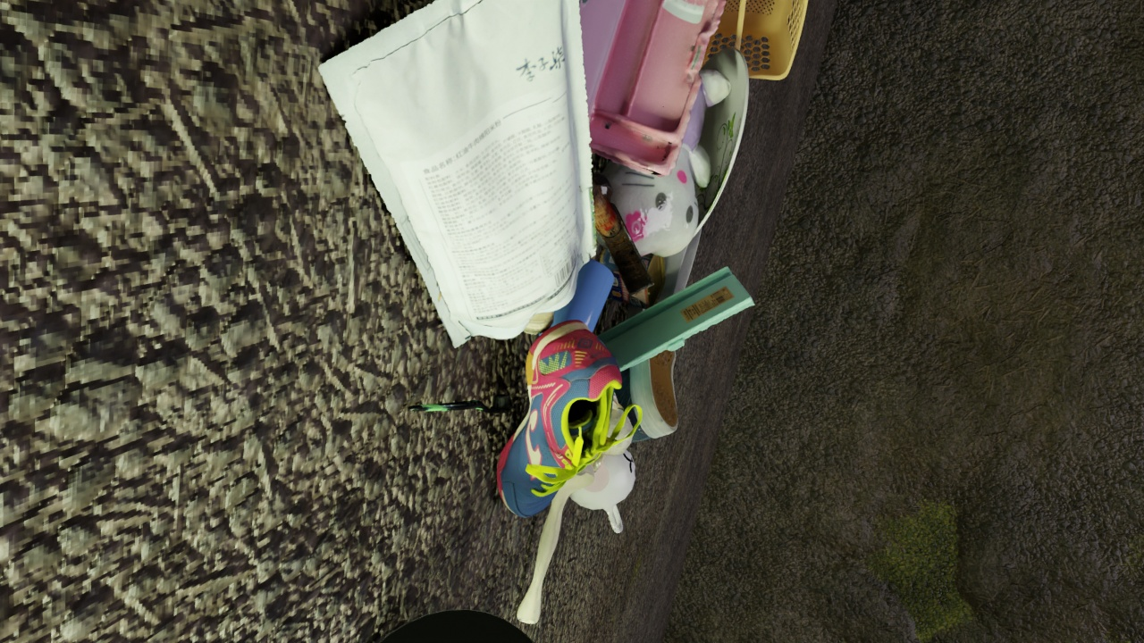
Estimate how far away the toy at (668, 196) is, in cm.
81.6
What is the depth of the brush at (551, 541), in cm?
94.5
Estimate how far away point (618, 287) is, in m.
0.908
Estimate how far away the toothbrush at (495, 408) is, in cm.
64.6
